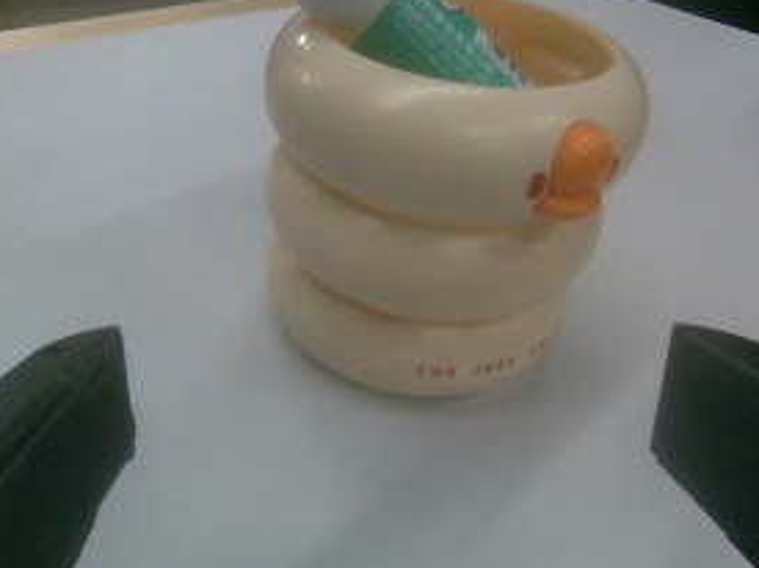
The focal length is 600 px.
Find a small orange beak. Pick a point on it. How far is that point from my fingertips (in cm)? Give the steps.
Where the fingertips would meet: pixel (385, 354), depth ≈ 11.4 cm
Small orange beak: pixel (575, 172), depth ≈ 12.8 cm
Ahead = object depth - fingertip depth = 12.8 - 11.4 = 1.4 cm
Right of the fingertips ≈ 4.2 cm
Down from the fingertips ≈ -3.8 cm
Total distance = √(ahead² + right² + down²) = √(1.4² + 4.2² + (-3.8)²) = 5.8 cm
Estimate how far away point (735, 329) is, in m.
0.228
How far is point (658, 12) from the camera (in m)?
0.530
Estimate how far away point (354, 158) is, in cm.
13.7
